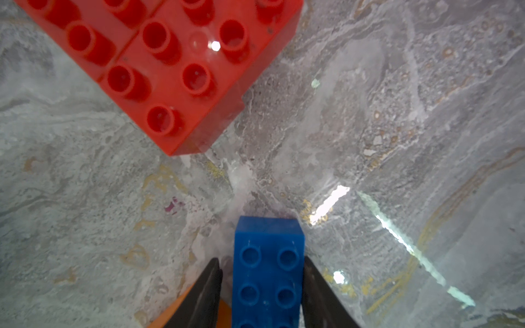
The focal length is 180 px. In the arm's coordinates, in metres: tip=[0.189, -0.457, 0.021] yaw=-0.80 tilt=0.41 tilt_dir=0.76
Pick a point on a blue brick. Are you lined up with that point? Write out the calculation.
Blue brick: at (268, 284)
Spot straight below the gripper: (260, 265)
Offset right in the picture ≈ 0.004 m
Offset up in the picture ≈ 0.001 m
Picture right, in the arm's axes = (cos(yaw), sin(yaw)) = (cos(-0.80), sin(-0.80)) = (0.697, -0.717)
Picture up, in the arm's axes = (-sin(yaw), cos(yaw)) = (0.717, 0.697)
Move = offset right × picture right + offset up × picture up = 0.004 × (0.697, -0.717) + 0.001 × (0.717, 0.697) = (0.004, -0.002) m
New position = tip + move = (0.189, -0.457) + (0.004, -0.002) = (0.193, -0.459) m
Distance to move = √(0.004² + (-0.002)²) = 0.004 m
Lined up (within 0.02 m)? 0.004 < 0.02, so yes
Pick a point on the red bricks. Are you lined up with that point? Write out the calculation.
Red bricks: at (175, 71)
Spot straight below the gripper: (260, 265)
Offset right in the picture ≈ -0.027 m
Offset up in the picture ≈ 0.079 m
Picture right, in the arm's axes = (cos(yaw), sin(yaw)) = (cos(-0.80), sin(-0.80)) = (0.697, -0.717)
Picture up, in the arm's axes = (-sin(yaw), cos(yaw)) = (0.717, 0.697)
Move = offset right × picture right + offset up × picture up = -0.027 × (0.697, -0.717) + 0.079 × (0.717, 0.697) = (0.038, 0.074) m
New position = tip + move = (0.189, -0.457) + (0.038, 0.074) = (0.227, -0.383) m
Distance to move = √(0.038² + 0.074²) = 0.083 m
Lined up (within 0.02 m)? 0.083 ≥ 0.02, so no
